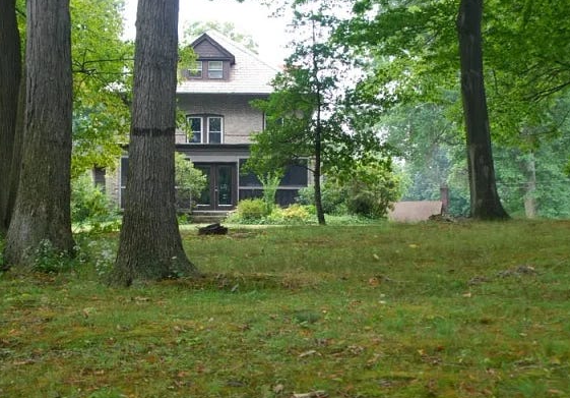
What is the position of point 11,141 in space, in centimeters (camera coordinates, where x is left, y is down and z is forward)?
(528, -110, 1243)

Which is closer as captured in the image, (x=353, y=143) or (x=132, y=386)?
(x=132, y=386)

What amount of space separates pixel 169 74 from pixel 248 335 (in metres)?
4.12

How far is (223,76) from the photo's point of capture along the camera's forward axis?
38.9m

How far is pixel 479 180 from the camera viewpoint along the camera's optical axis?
15039mm

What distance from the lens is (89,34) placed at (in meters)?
20.7

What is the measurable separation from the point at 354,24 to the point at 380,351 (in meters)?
16.0

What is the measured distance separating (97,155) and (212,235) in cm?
811

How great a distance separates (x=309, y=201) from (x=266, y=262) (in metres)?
23.6

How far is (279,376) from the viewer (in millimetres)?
3992

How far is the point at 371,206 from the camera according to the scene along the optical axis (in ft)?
95.1

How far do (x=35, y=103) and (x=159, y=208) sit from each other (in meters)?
3.05

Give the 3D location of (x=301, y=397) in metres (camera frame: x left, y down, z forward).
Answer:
(-0.09, 1.09, 3.55)

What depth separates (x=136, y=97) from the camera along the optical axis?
7.92m

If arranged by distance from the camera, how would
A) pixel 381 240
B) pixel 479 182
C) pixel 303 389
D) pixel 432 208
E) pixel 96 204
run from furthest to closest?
pixel 432 208 → pixel 96 204 → pixel 479 182 → pixel 381 240 → pixel 303 389

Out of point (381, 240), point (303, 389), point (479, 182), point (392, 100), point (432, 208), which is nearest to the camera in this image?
point (303, 389)

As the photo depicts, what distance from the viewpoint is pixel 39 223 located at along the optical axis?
368 inches

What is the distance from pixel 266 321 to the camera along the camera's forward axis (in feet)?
18.7

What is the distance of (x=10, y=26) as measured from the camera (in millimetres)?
12381

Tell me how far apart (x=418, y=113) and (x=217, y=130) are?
2010cm

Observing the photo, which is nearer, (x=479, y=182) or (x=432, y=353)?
(x=432, y=353)

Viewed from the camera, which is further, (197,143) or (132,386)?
(197,143)

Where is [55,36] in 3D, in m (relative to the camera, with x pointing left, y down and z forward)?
(3.41, -2.41, 9.62)
